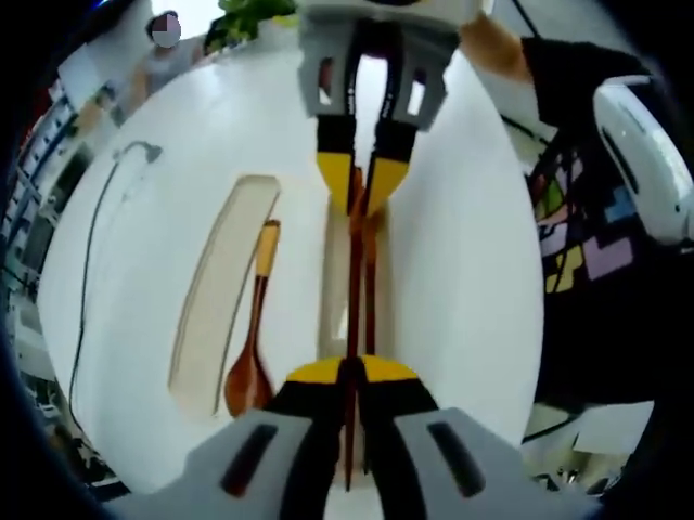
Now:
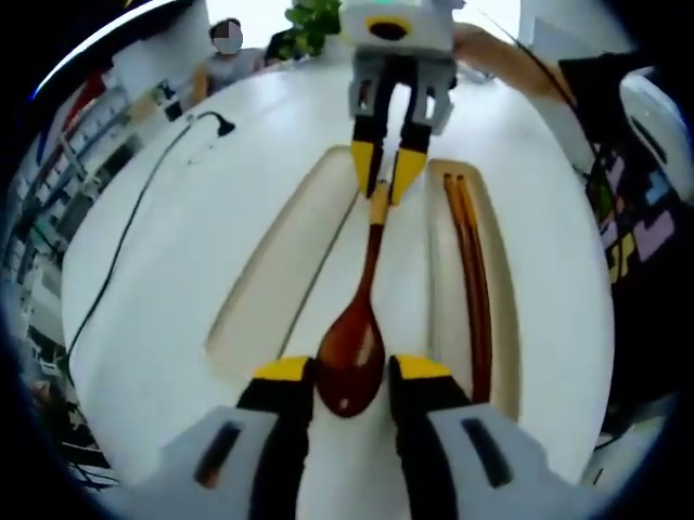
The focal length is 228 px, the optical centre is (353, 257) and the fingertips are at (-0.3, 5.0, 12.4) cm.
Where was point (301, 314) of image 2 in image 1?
[228, 354]
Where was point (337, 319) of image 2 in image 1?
[235, 363]
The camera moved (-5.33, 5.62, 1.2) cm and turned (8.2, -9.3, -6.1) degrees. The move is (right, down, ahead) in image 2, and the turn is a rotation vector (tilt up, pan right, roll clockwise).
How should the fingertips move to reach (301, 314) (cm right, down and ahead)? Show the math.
Same point in image 1: (228, 354)
Lens distortion: too large to triangulate
Depth by eye ~ 14.1 cm
Right of the camera ~ -3.3 cm
Down from the camera ~ 3.7 cm
Offset = (right, down, depth) - fingertips = (-3.3, 3.7, 14.1) - (-0.3, 5.0, 12.4) = (-3.0, -1.3, 1.7) cm
Would the fingertips close on that exact spot? no
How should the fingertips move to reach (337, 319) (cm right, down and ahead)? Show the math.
Same point in image 1: (235, 363)
Lens distortion: too large to triangulate
Depth by eye ~ 13.0 cm
Right of the camera = (x - centre x) * depth / focal length = (337 - 353) * 13.0 / 228 = -0.9 cm
Down from the camera = (y - centre y) * depth / focal length = (319 - 257) * 13.0 / 228 = 3.5 cm
Offset = (right, down, depth) - fingertips = (-0.9, 3.5, 13.0) - (-0.3, 5.0, 12.4) = (-0.6, -1.5, 0.6) cm
Would the fingertips close on that exact spot? maybe
